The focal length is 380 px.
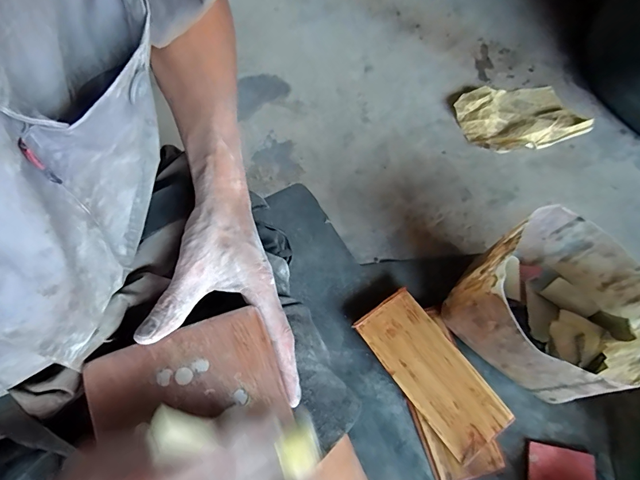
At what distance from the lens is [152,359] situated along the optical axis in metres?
0.249

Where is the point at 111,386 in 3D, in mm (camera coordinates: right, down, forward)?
(-136, 95, 240)

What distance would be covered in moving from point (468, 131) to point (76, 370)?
2.771ft

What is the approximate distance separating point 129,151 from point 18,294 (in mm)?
91

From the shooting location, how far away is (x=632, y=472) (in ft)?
1.891

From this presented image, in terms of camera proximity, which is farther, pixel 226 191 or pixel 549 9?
pixel 549 9

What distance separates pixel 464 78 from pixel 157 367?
0.934 meters

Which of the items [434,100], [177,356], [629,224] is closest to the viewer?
[177,356]

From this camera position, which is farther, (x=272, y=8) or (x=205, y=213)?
(x=272, y=8)

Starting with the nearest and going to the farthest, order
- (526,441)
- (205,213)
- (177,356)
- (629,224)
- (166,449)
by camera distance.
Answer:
(166,449) → (177,356) → (205,213) → (526,441) → (629,224)

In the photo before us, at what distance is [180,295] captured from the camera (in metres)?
0.264

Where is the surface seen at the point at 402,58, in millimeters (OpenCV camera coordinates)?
(198, -442, 957)

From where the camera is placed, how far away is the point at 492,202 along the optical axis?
78.6 cm

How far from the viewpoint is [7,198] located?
13.7 centimetres

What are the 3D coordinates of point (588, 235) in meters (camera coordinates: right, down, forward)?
(0.384, -0.006, 0.578)

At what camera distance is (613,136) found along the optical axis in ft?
2.860

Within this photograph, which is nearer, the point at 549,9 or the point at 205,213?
the point at 205,213

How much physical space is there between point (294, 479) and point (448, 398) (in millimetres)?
433

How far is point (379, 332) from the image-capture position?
0.629 meters

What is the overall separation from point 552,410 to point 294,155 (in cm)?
63.4

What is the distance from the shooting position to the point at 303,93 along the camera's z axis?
0.876m

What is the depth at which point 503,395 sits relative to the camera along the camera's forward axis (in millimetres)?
618

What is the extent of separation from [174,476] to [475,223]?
0.692m
